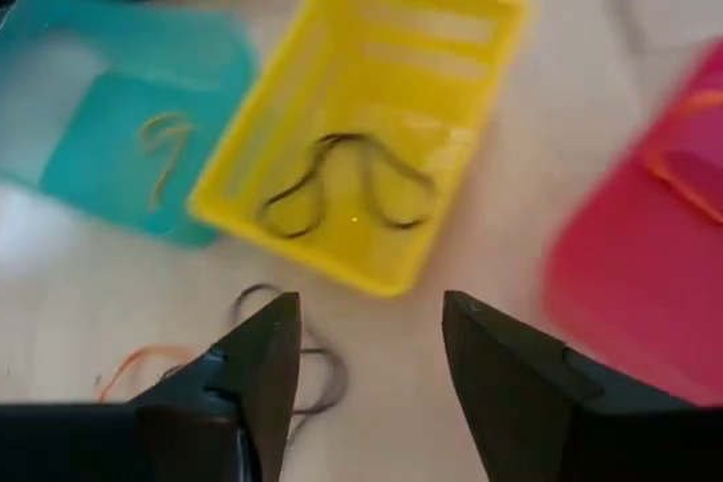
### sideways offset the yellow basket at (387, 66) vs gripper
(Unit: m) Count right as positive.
0.026

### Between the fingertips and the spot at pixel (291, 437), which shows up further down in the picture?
the spot at pixel (291, 437)

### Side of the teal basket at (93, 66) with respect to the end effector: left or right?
left

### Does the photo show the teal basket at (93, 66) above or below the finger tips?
above

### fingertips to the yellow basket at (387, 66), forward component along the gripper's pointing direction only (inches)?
7.5

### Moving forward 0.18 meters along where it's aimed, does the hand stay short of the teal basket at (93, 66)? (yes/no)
yes

